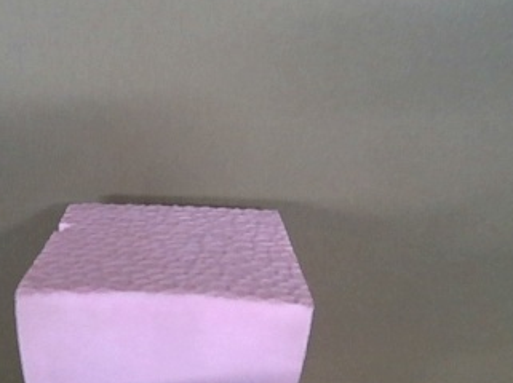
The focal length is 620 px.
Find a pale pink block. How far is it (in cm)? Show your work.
Pixel: (163, 315)
Opposite edges: (25, 375), (298, 380)
Apparent size = sqrt((298 - 25)^2 + (380 - 375)^2) = 273 px
True size ≈ 5.4 cm
Distance from the camera = focal length * true size / apparent size = 620 * 5.4 / 273 = 12.3 cm
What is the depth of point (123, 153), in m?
0.181
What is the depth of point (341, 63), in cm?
17.5
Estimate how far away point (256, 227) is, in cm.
16.0
